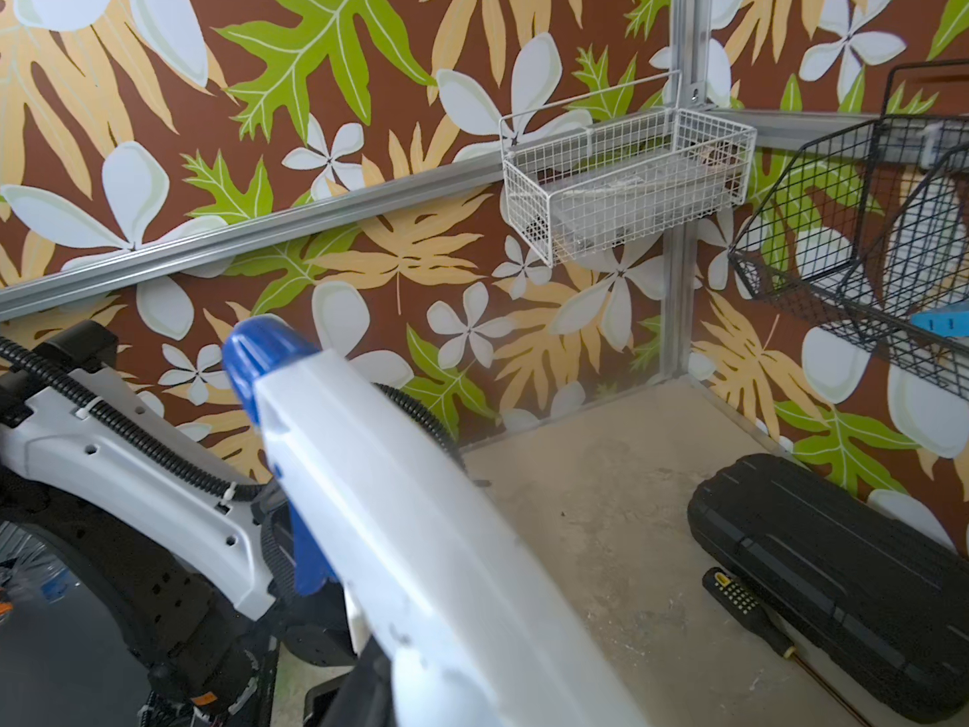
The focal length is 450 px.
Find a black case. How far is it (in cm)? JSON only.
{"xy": [902, 610], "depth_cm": 39.0}
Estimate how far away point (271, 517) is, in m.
0.260
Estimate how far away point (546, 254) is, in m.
0.540
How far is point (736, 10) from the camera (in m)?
0.532
